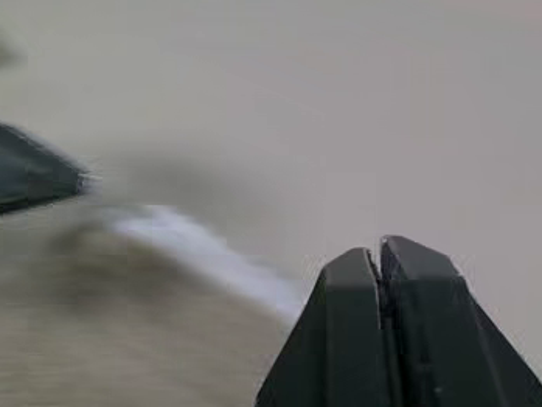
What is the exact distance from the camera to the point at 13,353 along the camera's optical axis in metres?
0.185

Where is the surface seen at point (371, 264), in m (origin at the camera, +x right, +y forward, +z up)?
(0.015, 0.087, -0.009)

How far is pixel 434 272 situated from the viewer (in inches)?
3.12

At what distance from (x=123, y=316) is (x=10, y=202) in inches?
1.93

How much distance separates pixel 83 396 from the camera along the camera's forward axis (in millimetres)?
168

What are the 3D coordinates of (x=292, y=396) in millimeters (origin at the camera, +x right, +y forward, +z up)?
(3, 66, -21)

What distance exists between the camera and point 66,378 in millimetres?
174

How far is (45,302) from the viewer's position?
20.0 centimetres

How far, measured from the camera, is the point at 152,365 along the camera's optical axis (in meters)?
0.174

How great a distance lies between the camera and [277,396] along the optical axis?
67 mm

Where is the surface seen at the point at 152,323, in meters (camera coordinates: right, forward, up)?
(-0.035, 0.187, -0.036)

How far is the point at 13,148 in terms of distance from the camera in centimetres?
16.5

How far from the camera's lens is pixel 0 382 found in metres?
0.176

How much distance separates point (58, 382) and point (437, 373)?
0.455 ft

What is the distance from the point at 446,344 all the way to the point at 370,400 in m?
0.012
